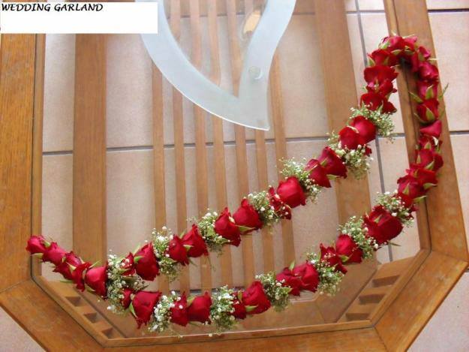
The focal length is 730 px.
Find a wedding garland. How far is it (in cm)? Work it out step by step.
Pixel: (275, 209)
Edge pixels: (116, 311), (437, 119)
Apparent size = sqrt((437 - 116)**2 + (311 - 119)**2) = 374 px
Actual size ~ 58.1 cm
Distance = focal length * actual size / apparent size = 730 * 58.1 / 374 = 113.4 cm
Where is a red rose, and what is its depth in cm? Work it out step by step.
Pixel: (382, 225)
Edge pixels: (370, 213), (395, 236)
Apparent size = sqrt((395 - 370)**2 + (236 - 213)**2) = 34 px
Actual size ~ 5.4 cm
Distance = focal length * actual size / apparent size = 730 * 5.4 / 34 = 115.9 cm
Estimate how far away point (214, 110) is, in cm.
122.1
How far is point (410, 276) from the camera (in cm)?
114.1
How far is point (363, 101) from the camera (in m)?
1.209
